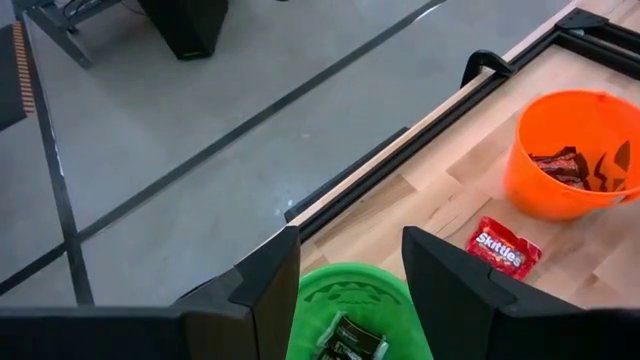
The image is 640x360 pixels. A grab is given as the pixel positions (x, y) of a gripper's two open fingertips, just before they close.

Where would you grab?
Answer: [[477, 63], [508, 59]]

